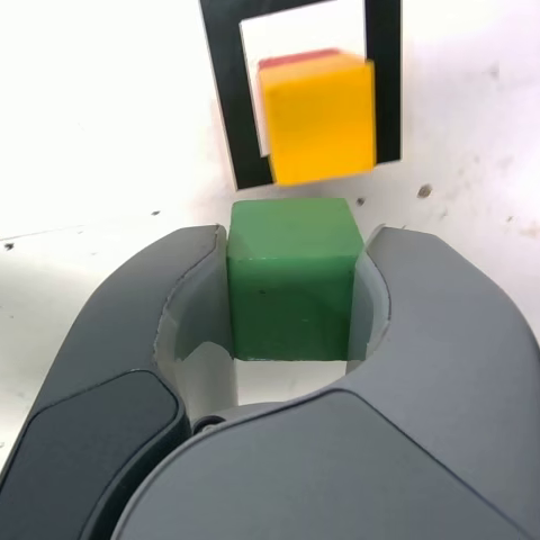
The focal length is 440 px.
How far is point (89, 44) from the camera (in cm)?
22.5
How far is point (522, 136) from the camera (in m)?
0.247
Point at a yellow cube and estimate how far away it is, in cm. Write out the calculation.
Position in the image: (320, 119)
Edge pixels: (263, 123), (373, 106)
Span in pixels = sqrt((373 - 263)^2 + (123 - 106)^2) = 111 px
Actual span: about 4.2 cm
Distance from the camera = focal length * actual span / span in pixels = 440 * 4.2 / 111 = 16.6 cm
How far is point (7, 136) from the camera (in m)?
0.250
